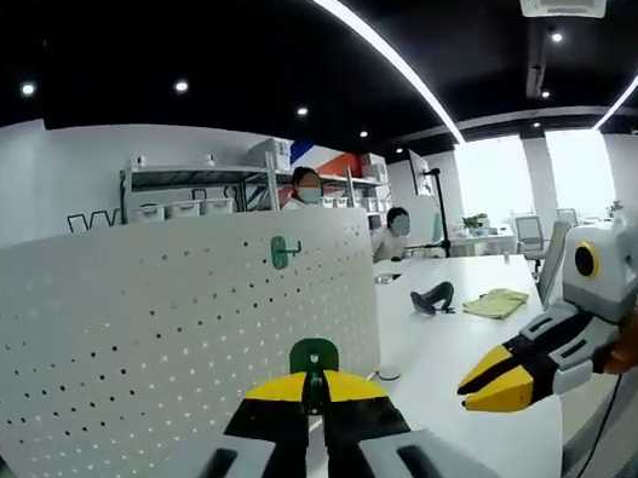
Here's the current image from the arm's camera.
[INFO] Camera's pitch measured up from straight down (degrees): 88
